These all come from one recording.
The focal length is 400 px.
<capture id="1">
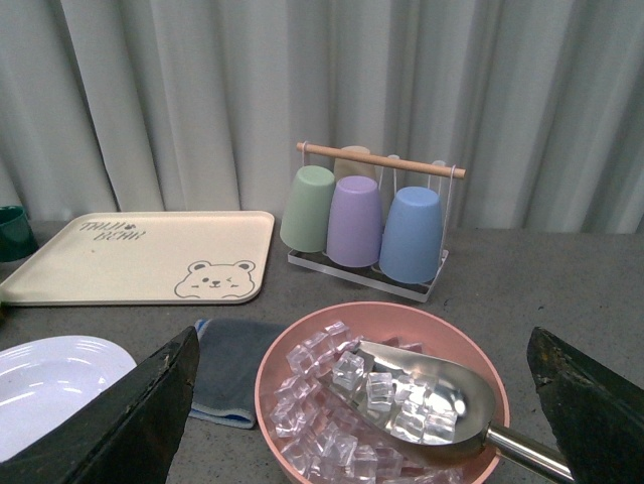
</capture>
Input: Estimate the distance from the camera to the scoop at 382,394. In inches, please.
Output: Relative to the camera, the scoop at 382,394 sits at a depth of 13.1 in.
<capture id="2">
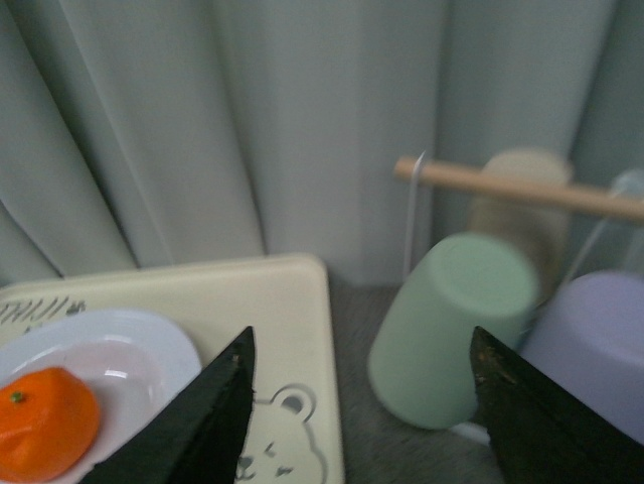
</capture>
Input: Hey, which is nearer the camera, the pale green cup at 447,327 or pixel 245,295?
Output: For the pale green cup at 447,327 versus pixel 245,295, closer to the camera is the pale green cup at 447,327.
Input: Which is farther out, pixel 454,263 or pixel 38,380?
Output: Looking at pixel 454,263 and pixel 38,380, the one further back is pixel 38,380.
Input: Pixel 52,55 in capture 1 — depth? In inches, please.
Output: The range from the camera to pixel 52,55 in capture 1 is 24.4 in.
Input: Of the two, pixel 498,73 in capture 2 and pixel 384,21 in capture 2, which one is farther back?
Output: Between pixel 498,73 in capture 2 and pixel 384,21 in capture 2, the greater distance from the camera belongs to pixel 498,73 in capture 2.
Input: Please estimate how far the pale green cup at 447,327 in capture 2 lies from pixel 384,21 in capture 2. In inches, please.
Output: Pixel 384,21 in capture 2 lies at a distance from the pale green cup at 447,327 in capture 2 of about 7.8 in.
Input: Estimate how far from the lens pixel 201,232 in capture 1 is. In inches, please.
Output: Looking through the camera, pixel 201,232 in capture 1 is about 28.8 in away.
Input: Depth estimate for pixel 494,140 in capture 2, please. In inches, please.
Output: Relative to the camera, pixel 494,140 in capture 2 sits at a depth of 13.0 in.
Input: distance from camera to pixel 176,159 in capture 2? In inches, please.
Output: Pixel 176,159 in capture 2 has a depth from the camera of 13.0 in.
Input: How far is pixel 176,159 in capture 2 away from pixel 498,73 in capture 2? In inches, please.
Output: The estimated distance from pixel 498,73 in capture 2 to pixel 176,159 in capture 2 is 10.3 in.
